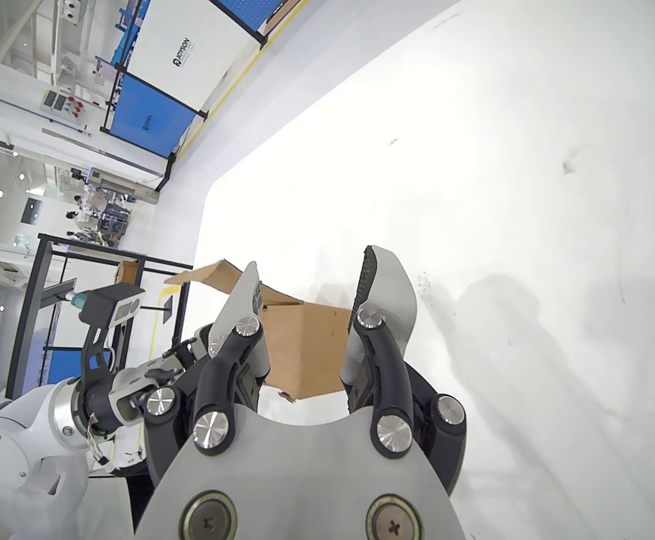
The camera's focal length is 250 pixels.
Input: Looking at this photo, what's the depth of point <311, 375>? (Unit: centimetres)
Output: Its depth is about 21 centimetres.
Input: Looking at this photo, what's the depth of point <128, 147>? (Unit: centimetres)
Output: Its depth is about 328 centimetres.
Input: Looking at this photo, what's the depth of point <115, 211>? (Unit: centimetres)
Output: Its depth is about 390 centimetres.
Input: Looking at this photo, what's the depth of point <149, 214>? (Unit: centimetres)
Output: Its depth is about 377 centimetres.
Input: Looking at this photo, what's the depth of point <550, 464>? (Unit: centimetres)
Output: Its depth is about 13 centimetres.
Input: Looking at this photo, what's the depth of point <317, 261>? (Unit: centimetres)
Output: Its depth is about 32 centimetres.
